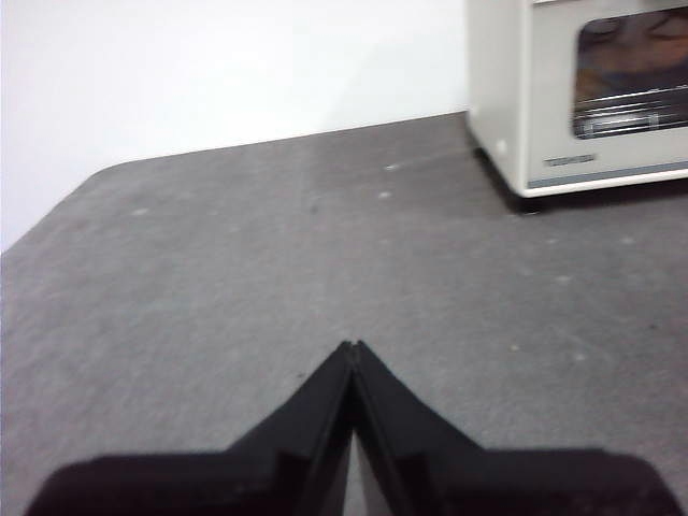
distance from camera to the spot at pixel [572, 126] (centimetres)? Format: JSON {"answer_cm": 38.2}
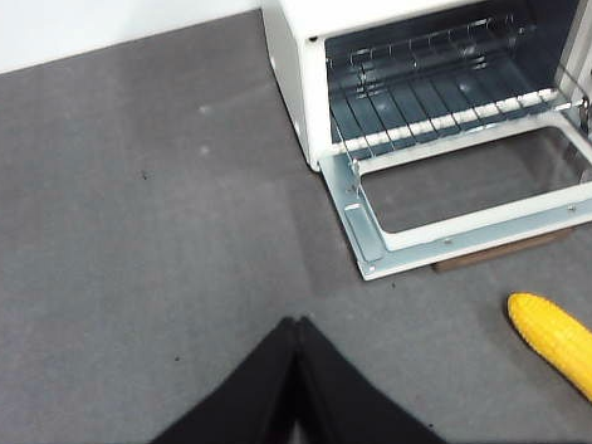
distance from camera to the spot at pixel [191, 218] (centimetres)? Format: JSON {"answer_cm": 63.1}
